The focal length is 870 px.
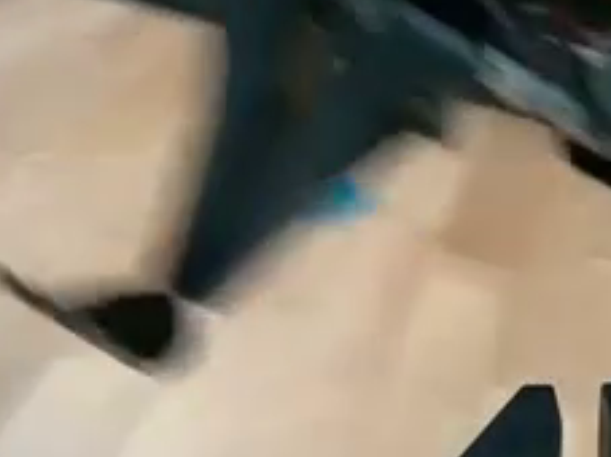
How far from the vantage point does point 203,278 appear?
8.28 inches

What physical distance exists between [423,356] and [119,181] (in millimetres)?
205

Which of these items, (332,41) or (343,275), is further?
(343,275)

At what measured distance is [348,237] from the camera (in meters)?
0.506

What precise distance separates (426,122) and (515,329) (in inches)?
10.62

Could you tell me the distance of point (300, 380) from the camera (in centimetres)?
41.0

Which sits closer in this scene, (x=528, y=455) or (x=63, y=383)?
(x=528, y=455)

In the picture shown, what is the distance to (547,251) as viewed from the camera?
51.9 cm

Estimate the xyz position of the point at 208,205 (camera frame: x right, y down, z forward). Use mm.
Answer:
(-21, -5, 209)

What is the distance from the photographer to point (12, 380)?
396 millimetres

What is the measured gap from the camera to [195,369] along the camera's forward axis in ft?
1.348

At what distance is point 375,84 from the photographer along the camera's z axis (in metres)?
0.200

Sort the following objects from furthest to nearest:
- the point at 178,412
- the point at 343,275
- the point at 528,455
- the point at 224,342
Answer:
the point at 343,275 > the point at 224,342 > the point at 178,412 > the point at 528,455

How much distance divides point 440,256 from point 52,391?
0.715ft

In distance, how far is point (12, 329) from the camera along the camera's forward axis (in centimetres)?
42.0

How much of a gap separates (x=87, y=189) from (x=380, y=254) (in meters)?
0.163

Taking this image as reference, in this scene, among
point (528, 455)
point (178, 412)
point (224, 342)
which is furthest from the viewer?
point (224, 342)

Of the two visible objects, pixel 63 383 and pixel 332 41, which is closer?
pixel 332 41

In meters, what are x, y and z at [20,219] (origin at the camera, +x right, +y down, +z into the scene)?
(-0.142, -0.004, 0.486)

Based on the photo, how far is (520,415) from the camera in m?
0.091

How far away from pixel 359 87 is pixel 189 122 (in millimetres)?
395

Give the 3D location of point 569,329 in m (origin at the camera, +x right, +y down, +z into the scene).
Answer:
(0.144, 0.055, 0.461)
